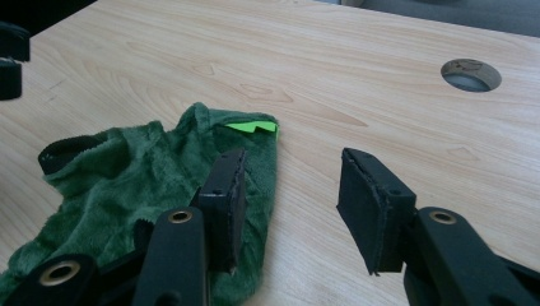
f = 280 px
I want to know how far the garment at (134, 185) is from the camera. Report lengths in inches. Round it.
roughly 8 in

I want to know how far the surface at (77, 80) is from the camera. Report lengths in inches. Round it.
roughly 13 in

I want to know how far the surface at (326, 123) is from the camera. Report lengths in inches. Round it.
roughly 9 in

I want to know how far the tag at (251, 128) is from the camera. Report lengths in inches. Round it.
roughly 8 in

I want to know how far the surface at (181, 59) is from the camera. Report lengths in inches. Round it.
roughly 13 in

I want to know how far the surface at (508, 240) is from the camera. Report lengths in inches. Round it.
roughly 7 in

